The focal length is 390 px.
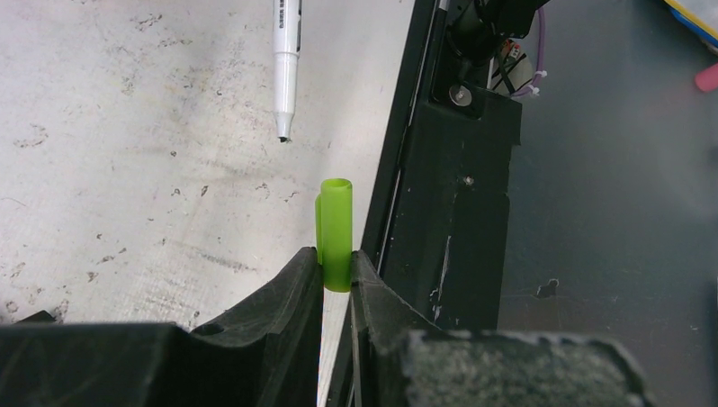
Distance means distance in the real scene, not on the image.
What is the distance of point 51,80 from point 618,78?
2.306 feet

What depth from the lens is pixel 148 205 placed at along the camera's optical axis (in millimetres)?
333

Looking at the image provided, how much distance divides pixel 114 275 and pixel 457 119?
1.265 feet

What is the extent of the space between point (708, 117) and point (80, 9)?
85.7 cm

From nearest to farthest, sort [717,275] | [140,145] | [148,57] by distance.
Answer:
[140,145] → [148,57] → [717,275]

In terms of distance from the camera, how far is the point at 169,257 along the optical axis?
1.073ft

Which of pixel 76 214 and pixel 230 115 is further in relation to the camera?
pixel 230 115

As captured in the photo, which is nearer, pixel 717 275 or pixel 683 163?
pixel 717 275

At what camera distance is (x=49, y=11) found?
354 mm

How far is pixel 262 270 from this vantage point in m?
0.349

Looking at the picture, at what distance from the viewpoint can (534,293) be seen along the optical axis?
432 mm

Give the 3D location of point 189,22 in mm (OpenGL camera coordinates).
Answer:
(-174, 185, -395)

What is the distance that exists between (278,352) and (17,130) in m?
0.382

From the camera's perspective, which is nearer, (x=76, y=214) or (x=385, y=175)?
(x=76, y=214)

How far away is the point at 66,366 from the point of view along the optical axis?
0.032m

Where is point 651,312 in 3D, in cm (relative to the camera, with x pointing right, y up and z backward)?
(35.7, -13.4, -47.7)

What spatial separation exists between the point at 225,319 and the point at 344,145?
341mm

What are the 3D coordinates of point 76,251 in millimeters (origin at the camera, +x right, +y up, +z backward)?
(-230, -39, -306)

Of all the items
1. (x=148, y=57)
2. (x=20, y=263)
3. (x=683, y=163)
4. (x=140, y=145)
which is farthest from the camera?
(x=683, y=163)

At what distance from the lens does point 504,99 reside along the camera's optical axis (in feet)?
1.627

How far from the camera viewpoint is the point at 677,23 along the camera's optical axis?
670 millimetres

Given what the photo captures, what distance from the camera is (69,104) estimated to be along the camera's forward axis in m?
0.337

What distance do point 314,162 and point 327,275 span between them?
26.3cm
